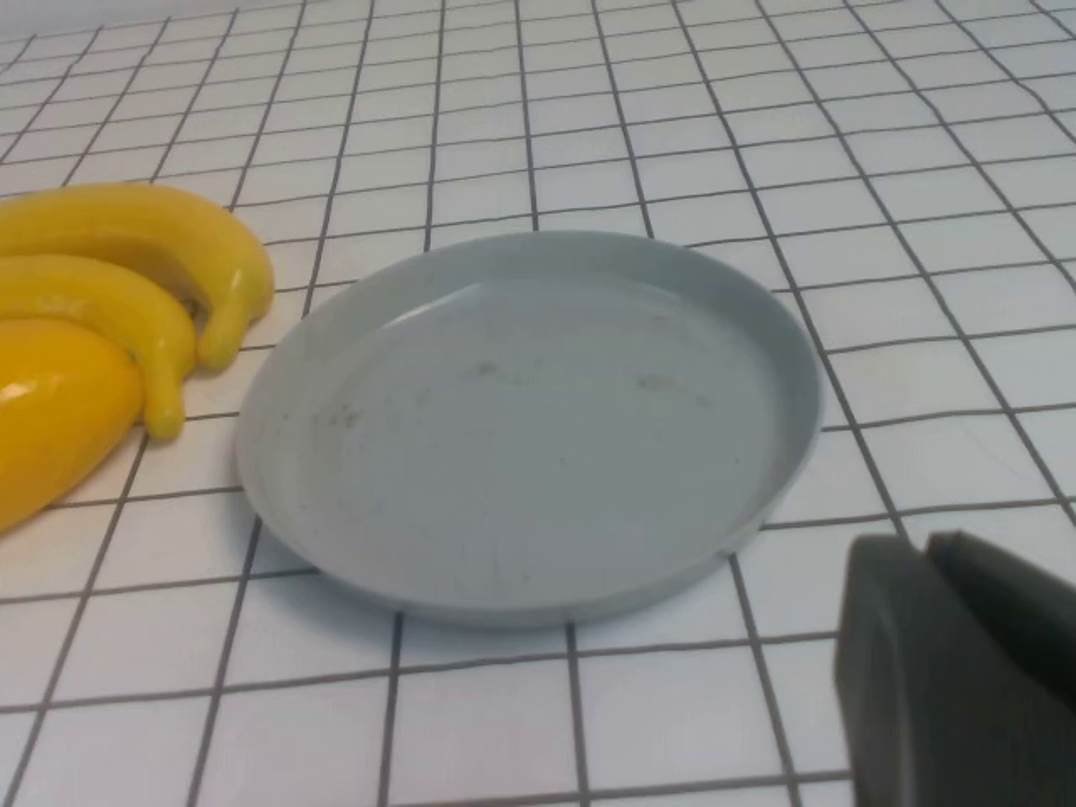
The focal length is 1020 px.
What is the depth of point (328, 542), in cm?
31.9
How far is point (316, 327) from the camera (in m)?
0.388
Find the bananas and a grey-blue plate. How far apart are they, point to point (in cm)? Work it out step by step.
Bananas: pixel (152, 236), depth ≈ 42.7 cm
Grey-blue plate: pixel (523, 419), depth ≈ 35.4 cm
Difference across the image ≈ 17.3 cm
Depth difference = 42.7 - 35.4 = 7.3 cm
Distance = √(difference across the image² + depth difference²) = √(17.3² + 7.3²) = 18.8 cm
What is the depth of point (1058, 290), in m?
0.380
